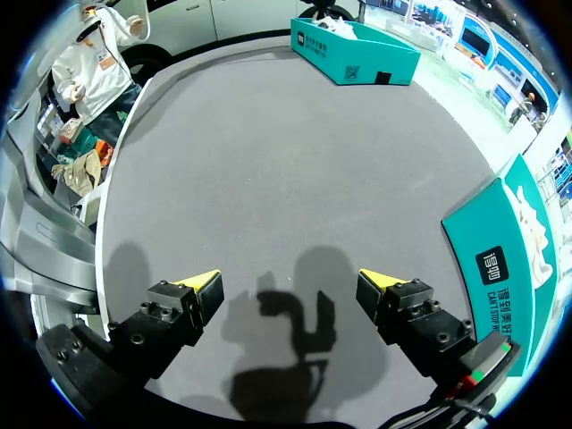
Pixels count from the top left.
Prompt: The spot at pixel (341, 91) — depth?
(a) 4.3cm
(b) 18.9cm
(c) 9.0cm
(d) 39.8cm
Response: (d) 39.8cm

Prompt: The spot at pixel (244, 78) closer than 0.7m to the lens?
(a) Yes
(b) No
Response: (a) Yes

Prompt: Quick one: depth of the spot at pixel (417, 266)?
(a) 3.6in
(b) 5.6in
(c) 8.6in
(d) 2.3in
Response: (c) 8.6in

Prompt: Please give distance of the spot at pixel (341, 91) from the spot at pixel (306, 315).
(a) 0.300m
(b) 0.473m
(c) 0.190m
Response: (b) 0.473m

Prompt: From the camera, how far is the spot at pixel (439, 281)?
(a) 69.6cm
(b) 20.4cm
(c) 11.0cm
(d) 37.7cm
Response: (b) 20.4cm

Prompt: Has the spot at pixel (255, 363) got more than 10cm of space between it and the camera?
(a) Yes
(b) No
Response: (a) Yes

